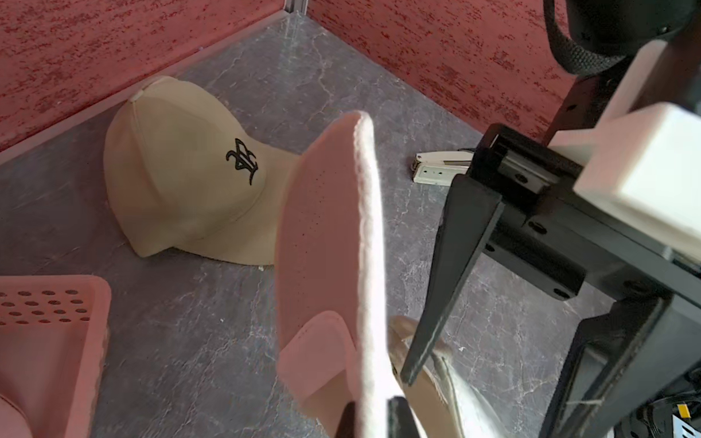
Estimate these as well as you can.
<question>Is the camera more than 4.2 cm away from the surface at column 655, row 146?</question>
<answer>Yes.</answer>
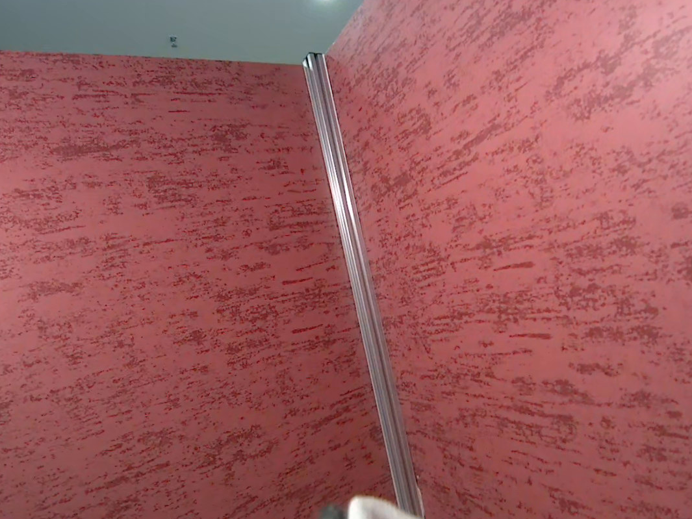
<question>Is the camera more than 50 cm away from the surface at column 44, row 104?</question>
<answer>Yes.</answer>
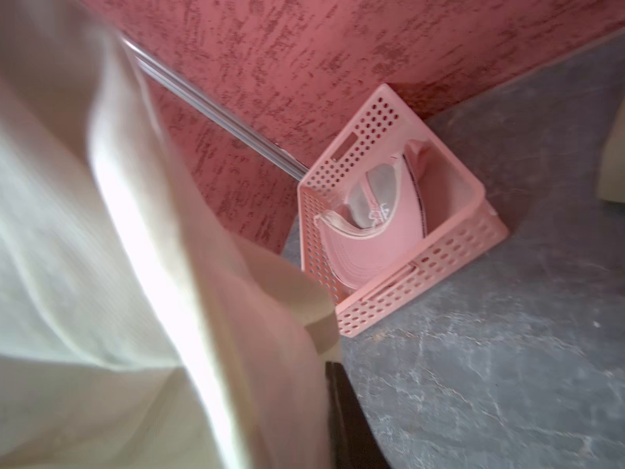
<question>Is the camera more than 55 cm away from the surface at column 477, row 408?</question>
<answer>No.</answer>
